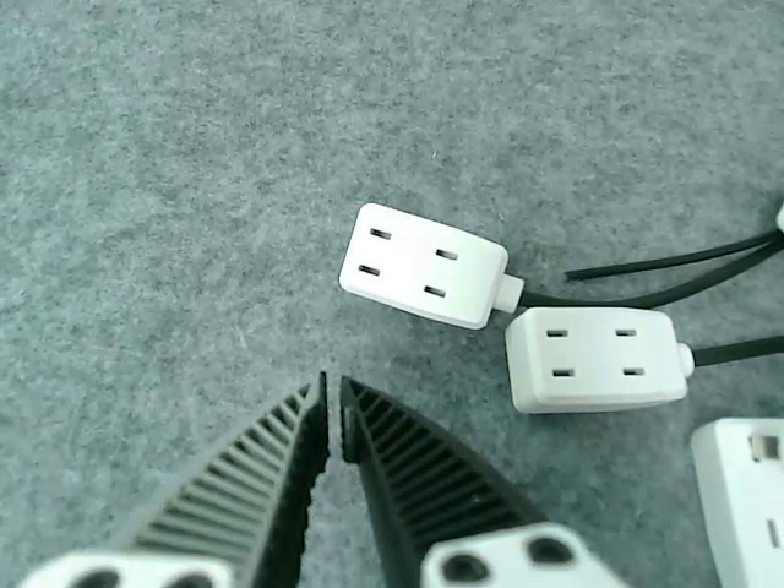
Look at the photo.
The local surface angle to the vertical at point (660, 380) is 78°.
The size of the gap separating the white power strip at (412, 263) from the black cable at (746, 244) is 0.024 m.
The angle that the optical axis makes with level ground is 67°.
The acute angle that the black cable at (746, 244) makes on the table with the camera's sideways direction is 12°.
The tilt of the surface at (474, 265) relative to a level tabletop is 20°.
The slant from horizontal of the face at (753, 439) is 8°.
